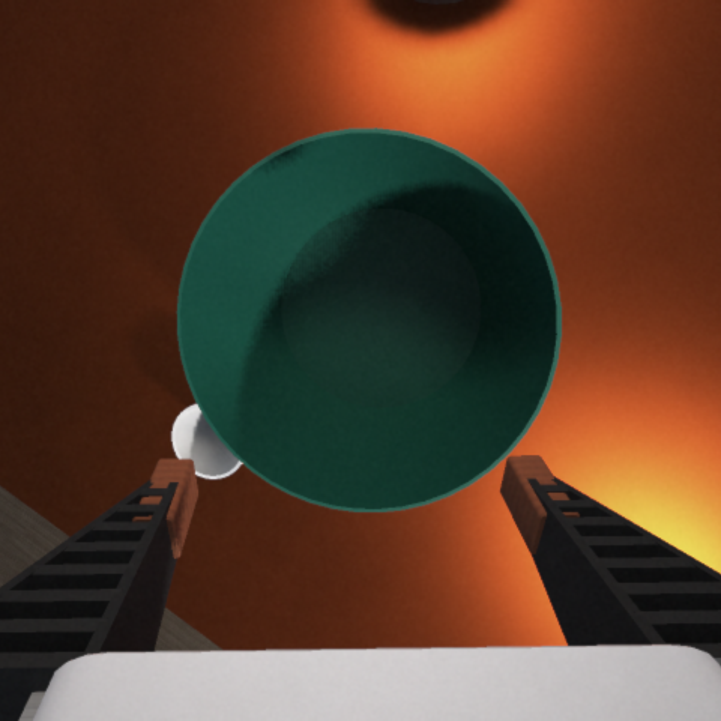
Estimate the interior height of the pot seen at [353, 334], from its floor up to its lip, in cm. 11.2
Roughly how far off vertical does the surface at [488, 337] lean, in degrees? 21
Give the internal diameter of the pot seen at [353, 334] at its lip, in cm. 17.7
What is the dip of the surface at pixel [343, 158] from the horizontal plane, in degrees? 85
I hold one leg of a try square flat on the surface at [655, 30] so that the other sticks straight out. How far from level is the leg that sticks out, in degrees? 90
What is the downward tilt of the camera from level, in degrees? 77
